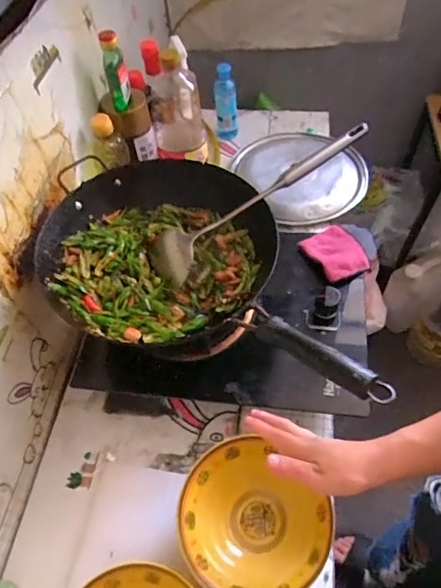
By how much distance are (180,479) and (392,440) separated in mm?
337

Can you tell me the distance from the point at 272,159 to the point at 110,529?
0.792 metres

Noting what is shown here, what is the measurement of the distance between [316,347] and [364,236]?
38.7cm

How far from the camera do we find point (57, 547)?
616 millimetres

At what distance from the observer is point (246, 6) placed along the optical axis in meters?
1.217

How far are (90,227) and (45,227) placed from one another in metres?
0.073

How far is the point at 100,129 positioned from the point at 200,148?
22.2 cm

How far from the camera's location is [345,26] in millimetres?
1261

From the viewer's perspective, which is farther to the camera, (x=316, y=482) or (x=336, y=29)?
(x=336, y=29)

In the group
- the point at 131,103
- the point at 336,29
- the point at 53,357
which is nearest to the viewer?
the point at 53,357

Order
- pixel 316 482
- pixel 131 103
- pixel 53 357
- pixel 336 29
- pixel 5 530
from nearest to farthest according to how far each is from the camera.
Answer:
pixel 316 482 < pixel 5 530 < pixel 53 357 < pixel 131 103 < pixel 336 29

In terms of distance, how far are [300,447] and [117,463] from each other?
33.5 cm

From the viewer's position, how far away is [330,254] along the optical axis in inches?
28.86

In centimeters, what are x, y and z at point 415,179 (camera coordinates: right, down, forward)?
(61.0, -35.8, 139.2)

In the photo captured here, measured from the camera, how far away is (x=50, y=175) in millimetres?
678

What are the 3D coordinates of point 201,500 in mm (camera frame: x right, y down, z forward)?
(-25, 266, 569)

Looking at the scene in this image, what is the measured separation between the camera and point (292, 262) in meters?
0.764

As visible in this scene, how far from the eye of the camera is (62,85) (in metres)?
0.697

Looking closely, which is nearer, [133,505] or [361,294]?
[133,505]

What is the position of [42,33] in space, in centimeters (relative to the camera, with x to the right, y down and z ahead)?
(-24.9, -36.5, 63.8)

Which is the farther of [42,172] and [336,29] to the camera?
[336,29]

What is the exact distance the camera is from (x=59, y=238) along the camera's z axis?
64.5 centimetres

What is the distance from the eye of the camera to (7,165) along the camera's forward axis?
0.575 metres
